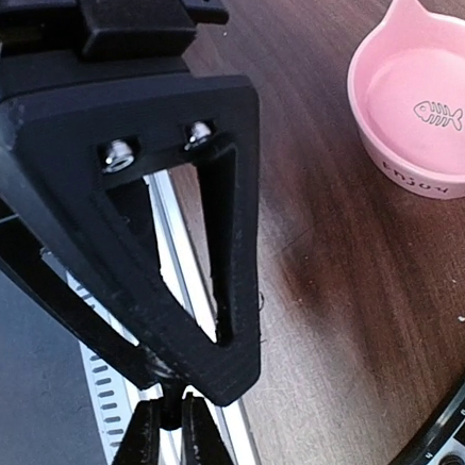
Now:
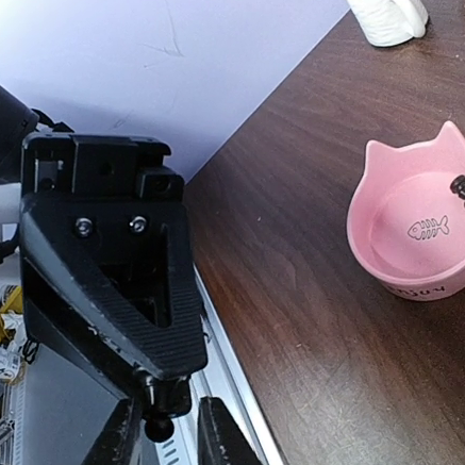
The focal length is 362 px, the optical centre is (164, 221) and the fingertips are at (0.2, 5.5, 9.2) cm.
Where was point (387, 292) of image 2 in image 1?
[375, 165]
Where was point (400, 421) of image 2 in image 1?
[360, 323]
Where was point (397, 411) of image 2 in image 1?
[358, 309]
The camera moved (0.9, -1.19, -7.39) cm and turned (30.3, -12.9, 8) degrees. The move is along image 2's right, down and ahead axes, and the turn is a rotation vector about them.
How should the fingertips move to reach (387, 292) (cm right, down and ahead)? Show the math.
Match in image 1: (375, 165)
Lens distortion: too large to triangulate
Depth by eye ≈ 25.0 cm
Right of the camera ≈ 18.1 cm
Down from the camera ≈ 5.7 cm
From the fingertips = (right, down, depth) − fingertips = (18.1, 5.7, 25.0) − (0.2, 5.5, 9.2) = (17.9, 0.2, 15.8) cm
Between the fingers? no
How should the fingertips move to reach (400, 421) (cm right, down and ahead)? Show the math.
Match in image 1: (360, 323)
Lens distortion: too large to triangulate
Depth by eye ≈ 18.6 cm
Right of the camera ≈ 16.4 cm
Down from the camera ≈ 13.8 cm
From the fingertips = (right, down, depth) − fingertips = (16.4, 13.8, 18.6) − (0.2, 5.5, 9.2) = (16.2, 8.3, 9.4) cm
Between the fingers? no
